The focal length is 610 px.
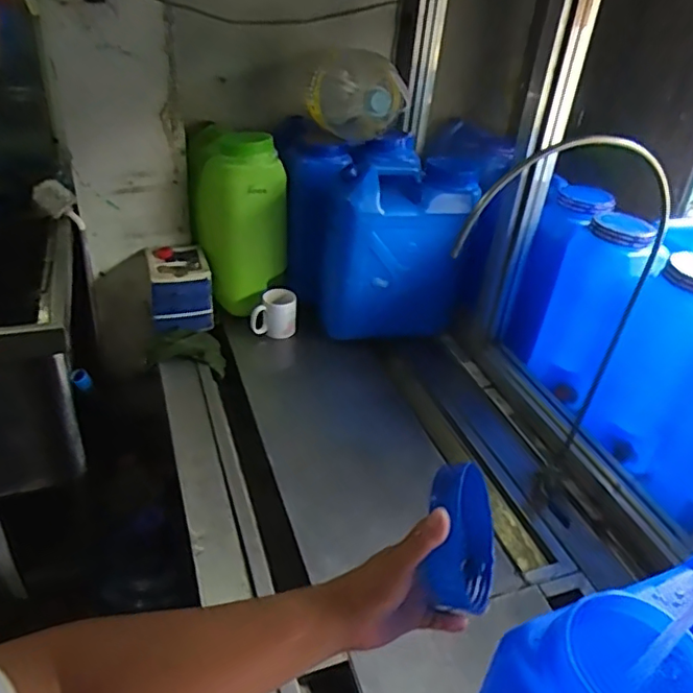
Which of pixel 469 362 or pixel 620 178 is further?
pixel 469 362

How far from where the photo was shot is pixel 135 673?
15.38 inches

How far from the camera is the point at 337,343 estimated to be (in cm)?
141.0

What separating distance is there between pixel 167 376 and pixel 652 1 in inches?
49.37

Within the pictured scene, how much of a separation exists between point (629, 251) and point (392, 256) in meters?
0.458

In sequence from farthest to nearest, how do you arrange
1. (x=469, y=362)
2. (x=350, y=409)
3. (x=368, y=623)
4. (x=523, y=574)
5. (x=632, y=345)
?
(x=469, y=362), (x=350, y=409), (x=632, y=345), (x=523, y=574), (x=368, y=623)

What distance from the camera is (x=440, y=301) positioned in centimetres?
139.0

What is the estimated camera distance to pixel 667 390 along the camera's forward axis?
1046 mm

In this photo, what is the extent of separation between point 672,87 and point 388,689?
46.52 inches

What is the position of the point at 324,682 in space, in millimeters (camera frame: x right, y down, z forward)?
(-31, 468, 847)

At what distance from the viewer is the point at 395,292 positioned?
1.356m

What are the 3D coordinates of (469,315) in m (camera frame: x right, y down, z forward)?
(0.279, -0.070, 1.381)

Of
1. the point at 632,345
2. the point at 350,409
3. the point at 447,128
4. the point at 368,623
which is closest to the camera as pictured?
the point at 368,623

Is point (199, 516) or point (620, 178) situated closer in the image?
point (199, 516)

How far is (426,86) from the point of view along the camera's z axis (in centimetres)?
156.8

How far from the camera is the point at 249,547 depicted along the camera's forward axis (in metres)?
0.984

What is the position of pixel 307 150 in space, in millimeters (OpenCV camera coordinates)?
(-92, -460, 1425)

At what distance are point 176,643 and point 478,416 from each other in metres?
0.965

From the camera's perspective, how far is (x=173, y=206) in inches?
56.79

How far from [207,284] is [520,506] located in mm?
831

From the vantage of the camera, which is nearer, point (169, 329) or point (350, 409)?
point (350, 409)

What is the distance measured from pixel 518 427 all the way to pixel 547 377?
0.433 feet

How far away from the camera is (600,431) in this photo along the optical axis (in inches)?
45.42
